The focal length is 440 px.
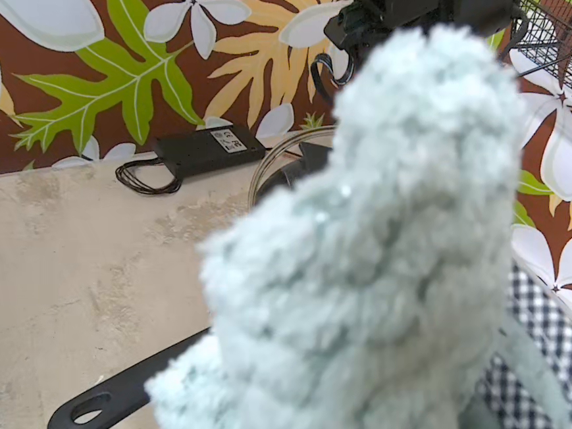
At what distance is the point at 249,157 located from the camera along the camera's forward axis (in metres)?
0.682

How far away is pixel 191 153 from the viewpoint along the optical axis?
0.648 metres

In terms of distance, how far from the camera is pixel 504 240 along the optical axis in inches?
2.23

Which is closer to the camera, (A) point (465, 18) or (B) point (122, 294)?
(A) point (465, 18)

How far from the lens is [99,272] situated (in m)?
0.520

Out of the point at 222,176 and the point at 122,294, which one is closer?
the point at 122,294

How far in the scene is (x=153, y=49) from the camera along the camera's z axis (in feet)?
2.082

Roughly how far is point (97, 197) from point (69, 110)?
12.2 centimetres

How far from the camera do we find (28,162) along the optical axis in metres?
0.661

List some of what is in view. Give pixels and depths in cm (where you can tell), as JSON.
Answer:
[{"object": "pale teal cloth", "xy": [359, 320]}, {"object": "power brick", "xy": [207, 151], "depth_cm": 65.7}]

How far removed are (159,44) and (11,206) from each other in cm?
25.4

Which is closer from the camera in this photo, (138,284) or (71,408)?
(71,408)

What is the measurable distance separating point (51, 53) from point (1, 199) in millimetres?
166

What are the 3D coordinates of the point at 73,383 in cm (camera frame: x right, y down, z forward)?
(-18.3, 14.2, 43.3)

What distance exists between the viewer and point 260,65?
732mm

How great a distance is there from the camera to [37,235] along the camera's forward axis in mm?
542

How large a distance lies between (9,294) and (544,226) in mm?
685

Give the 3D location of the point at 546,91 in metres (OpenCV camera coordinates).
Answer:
(0.381, -0.169, 0.593)
